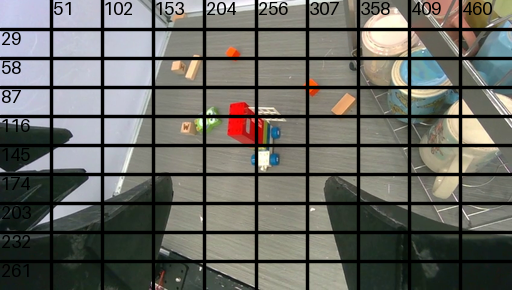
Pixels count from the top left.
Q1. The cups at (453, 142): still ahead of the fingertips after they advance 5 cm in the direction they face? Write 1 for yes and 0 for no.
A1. 1

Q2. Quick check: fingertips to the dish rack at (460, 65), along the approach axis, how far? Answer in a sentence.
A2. The dish rack at (460, 65) is 7.4 cm ahead.

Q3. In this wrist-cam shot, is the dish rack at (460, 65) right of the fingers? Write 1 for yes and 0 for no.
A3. 1

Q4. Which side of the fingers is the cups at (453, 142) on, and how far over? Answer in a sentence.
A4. That's 25.5 cm to the right.

